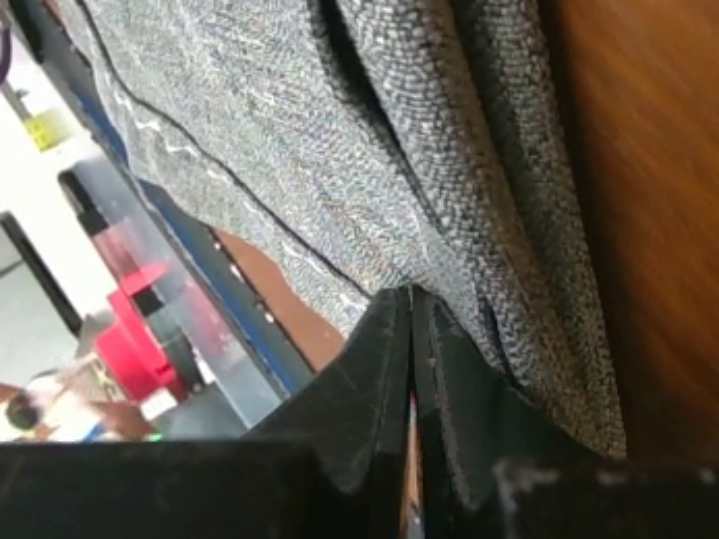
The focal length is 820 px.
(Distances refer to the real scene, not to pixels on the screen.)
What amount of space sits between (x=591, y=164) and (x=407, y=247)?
0.052 m

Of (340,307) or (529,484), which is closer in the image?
(529,484)

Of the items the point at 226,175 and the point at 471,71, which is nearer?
the point at 471,71

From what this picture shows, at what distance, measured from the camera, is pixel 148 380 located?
1.105 m

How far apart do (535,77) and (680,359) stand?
3.7 centimetres

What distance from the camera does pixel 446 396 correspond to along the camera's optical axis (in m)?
0.095

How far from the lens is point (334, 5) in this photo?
11.2 cm

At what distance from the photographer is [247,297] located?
355mm

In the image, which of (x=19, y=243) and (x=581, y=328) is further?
(x=19, y=243)

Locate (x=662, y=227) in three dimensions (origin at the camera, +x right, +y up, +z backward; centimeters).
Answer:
(3.0, 0.4, -8.0)

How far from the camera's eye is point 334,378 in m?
0.100

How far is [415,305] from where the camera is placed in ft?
0.438

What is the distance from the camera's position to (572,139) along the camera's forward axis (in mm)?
85

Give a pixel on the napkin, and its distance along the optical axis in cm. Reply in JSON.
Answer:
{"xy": [282, 7], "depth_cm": 11.9}

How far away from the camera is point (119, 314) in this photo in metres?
1.087

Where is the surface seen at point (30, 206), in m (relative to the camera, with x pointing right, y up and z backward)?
(-1.005, 0.197, -2.565)

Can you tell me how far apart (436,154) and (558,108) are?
0.016 meters

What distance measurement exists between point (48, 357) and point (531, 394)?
253.9cm
